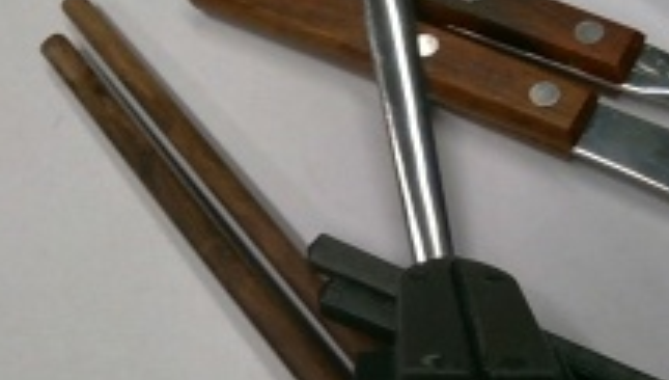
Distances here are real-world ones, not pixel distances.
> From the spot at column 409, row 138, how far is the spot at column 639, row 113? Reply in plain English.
Somewhere around 0.047 meters.
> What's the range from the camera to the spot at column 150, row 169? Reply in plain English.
Roughly 0.148 meters from the viewpoint.
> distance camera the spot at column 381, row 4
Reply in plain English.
I'd say 0.147 meters.
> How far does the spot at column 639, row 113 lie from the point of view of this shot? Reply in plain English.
Roughly 0.135 meters from the viewpoint.
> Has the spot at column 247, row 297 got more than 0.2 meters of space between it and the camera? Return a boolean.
false
